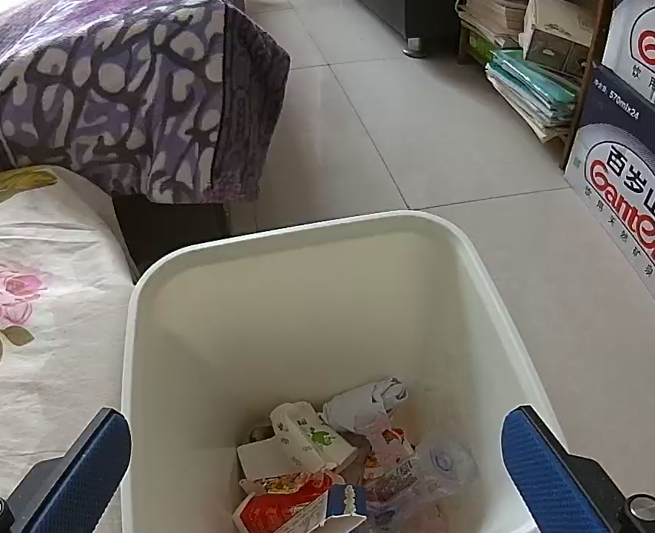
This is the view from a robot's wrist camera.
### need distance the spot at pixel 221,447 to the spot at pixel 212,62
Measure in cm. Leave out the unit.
39.4

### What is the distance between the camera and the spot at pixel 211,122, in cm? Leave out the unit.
46.7

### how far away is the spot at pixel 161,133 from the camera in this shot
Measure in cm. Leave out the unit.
43.0

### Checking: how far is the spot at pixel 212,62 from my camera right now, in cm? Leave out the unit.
45.2

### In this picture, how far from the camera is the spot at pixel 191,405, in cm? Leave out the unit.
32.6

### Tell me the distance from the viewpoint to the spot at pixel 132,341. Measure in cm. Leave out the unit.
24.8

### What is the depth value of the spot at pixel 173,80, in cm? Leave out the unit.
42.2

